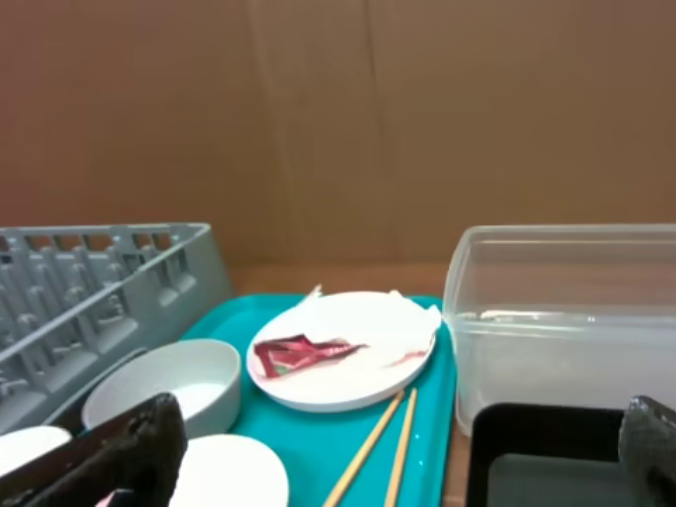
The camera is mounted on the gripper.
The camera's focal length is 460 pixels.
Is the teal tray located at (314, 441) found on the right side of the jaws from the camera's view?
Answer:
No
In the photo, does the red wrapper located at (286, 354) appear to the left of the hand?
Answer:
Yes
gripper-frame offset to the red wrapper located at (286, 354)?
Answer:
Left 108 mm, down 192 mm, forward 275 mm
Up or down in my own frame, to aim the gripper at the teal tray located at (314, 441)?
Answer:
Down
